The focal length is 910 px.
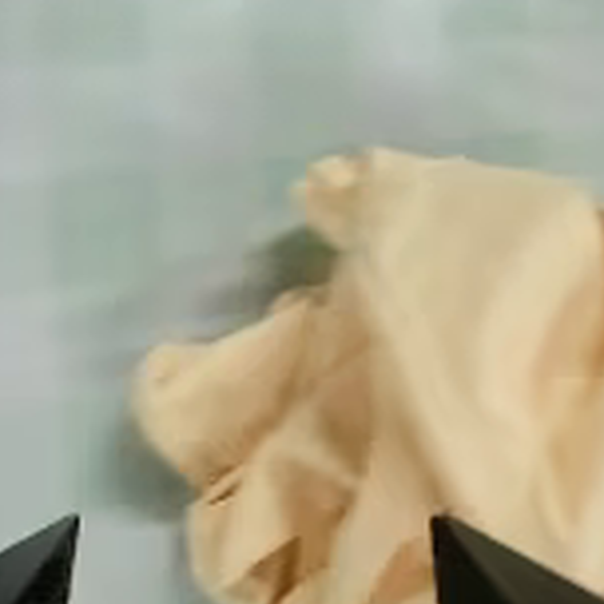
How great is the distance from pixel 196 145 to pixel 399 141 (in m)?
0.086

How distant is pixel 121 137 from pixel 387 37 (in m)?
0.124

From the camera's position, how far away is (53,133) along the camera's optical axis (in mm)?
344

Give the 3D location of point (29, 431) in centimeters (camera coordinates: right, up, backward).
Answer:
(-9.9, -4.7, -32.4)

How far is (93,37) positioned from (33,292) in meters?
0.102

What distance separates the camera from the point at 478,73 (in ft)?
1.334

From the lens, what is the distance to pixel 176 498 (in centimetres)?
33.2

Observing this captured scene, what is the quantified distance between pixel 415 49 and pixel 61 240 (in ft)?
0.564

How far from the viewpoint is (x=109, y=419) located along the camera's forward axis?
0.333 m

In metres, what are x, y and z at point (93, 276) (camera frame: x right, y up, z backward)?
(-0.078, 0.010, -0.340)

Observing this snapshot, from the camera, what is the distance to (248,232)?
361 millimetres

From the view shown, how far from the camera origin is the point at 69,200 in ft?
1.121

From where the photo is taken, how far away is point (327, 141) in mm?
376

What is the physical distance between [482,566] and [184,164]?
23.1 cm

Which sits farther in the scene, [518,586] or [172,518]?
[172,518]

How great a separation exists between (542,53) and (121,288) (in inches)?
8.55

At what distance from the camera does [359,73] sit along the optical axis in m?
0.387

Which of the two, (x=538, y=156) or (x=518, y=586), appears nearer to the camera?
(x=518, y=586)

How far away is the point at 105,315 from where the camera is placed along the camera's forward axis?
0.339 metres

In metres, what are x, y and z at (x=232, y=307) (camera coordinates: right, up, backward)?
(-0.027, -0.002, -0.353)
